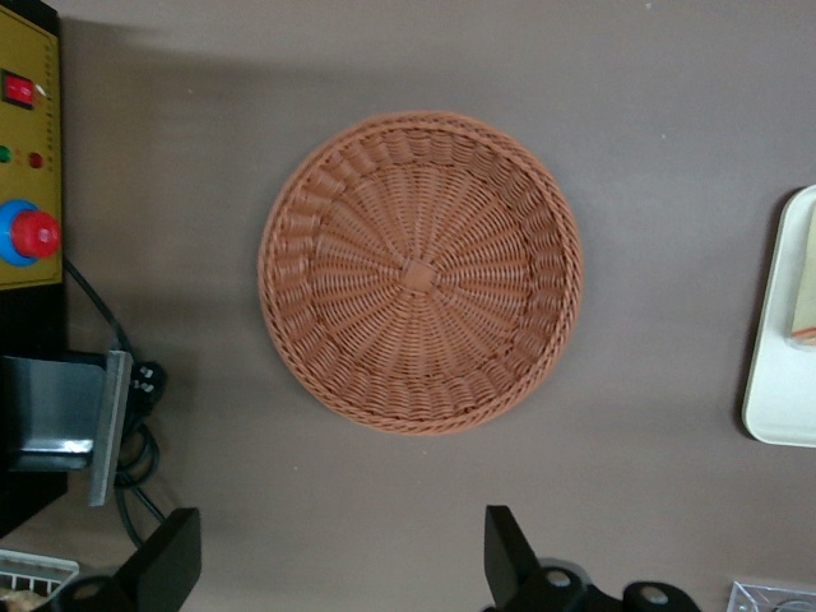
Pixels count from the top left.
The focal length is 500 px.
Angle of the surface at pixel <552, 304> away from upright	44 deg
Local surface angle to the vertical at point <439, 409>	45 deg
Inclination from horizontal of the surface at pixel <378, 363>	15 deg
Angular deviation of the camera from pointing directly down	7 deg
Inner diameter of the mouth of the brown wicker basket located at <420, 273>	27.4 cm
